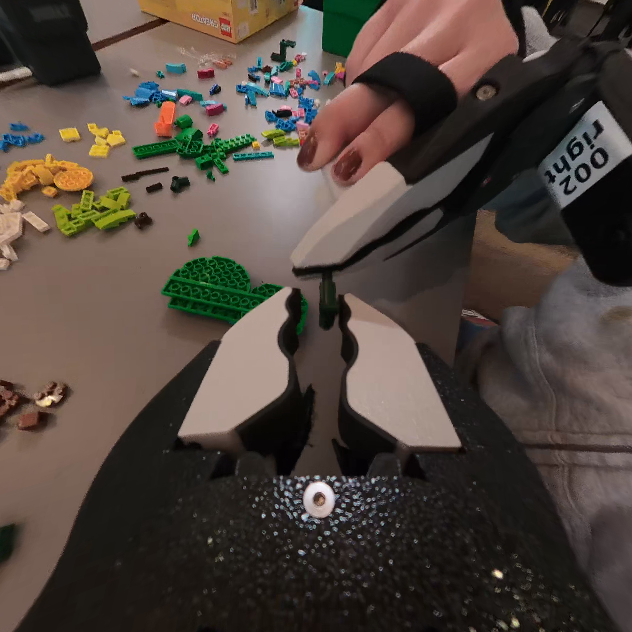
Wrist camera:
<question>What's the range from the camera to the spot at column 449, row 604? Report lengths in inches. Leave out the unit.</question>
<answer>1.5</answer>
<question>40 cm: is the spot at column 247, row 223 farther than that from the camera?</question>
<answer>No</answer>
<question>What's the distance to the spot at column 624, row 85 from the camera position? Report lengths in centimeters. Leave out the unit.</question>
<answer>11.5</answer>
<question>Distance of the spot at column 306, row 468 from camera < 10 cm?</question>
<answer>No</answer>
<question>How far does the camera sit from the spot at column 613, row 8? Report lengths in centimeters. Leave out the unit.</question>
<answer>259.1</answer>
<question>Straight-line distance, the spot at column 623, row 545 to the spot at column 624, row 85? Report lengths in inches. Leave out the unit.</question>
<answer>7.9</answer>
